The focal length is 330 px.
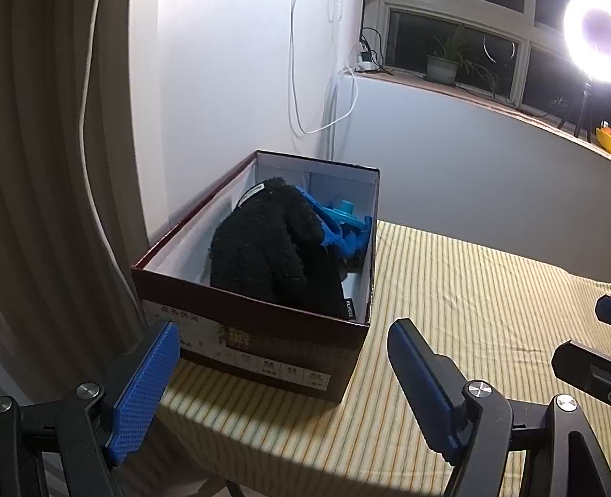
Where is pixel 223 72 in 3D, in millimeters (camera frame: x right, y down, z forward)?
(-91, -200, 329)

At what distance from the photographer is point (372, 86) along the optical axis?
732 millimetres

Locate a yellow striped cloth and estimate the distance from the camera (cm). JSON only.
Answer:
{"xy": [478, 308], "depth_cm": 37.3}

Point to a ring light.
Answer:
(602, 37)

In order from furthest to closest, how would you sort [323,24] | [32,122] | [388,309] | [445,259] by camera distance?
1. [323,24]
2. [445,259]
3. [388,309]
4. [32,122]

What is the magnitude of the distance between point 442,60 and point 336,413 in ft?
4.457

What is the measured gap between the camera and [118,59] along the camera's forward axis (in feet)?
0.622

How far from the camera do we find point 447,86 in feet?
3.599

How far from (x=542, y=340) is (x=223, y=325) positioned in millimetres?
378

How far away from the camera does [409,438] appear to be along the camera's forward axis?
9.31 inches

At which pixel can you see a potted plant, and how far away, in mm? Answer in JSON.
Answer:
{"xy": [443, 66], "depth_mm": 1125}

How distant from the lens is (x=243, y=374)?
0.898ft

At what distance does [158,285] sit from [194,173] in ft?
0.514

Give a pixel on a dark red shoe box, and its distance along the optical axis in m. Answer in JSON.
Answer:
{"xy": [258, 335], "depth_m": 0.236}

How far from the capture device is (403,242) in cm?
48.4

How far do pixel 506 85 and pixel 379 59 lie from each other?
607 mm

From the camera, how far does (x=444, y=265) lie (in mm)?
442

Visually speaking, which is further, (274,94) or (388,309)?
(274,94)

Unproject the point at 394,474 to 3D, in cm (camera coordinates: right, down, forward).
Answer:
(7.3, 17.9, 21.0)

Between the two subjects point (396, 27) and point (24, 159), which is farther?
point (396, 27)

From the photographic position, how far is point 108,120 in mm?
218
